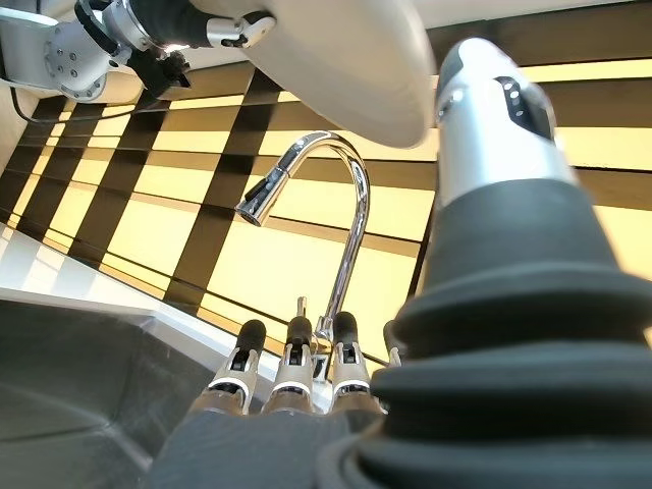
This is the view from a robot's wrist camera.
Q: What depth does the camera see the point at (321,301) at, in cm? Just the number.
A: 66.2
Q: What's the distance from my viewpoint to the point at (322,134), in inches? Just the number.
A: 17.7
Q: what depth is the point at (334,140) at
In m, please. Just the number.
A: 0.461
